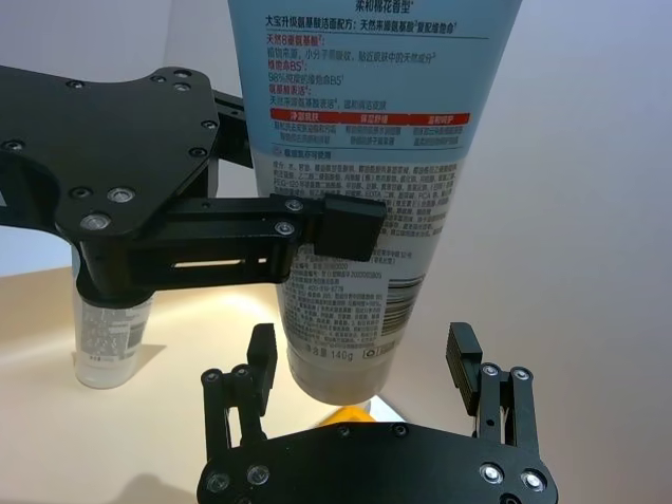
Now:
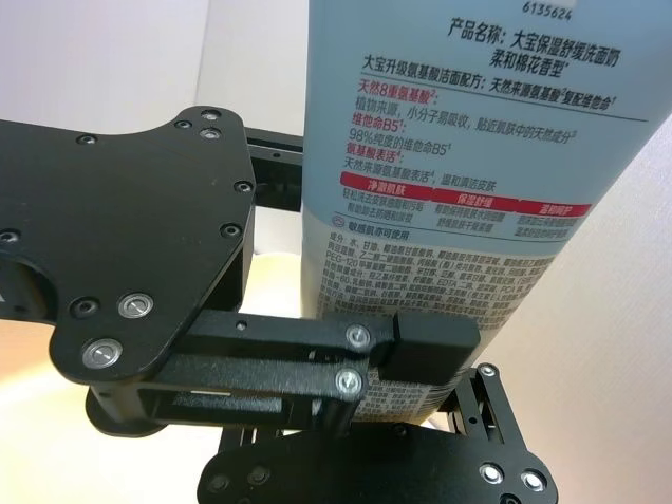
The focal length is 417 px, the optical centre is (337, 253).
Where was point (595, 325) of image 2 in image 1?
[529, 298]
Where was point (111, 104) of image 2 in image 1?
hidden
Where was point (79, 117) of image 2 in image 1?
hidden
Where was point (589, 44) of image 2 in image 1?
out of view
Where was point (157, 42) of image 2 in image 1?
[119, 32]
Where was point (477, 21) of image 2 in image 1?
out of view
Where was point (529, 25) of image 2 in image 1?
out of view
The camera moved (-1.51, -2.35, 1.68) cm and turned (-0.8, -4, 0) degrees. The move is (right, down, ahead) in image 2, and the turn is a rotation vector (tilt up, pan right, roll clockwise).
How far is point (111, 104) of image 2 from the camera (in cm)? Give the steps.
In image 1: hidden, so can't triangulate
Estimated depth: about 59.0 cm
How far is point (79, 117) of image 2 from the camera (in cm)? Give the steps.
In image 1: hidden, so can't triangulate
Estimated depth: about 56.8 cm
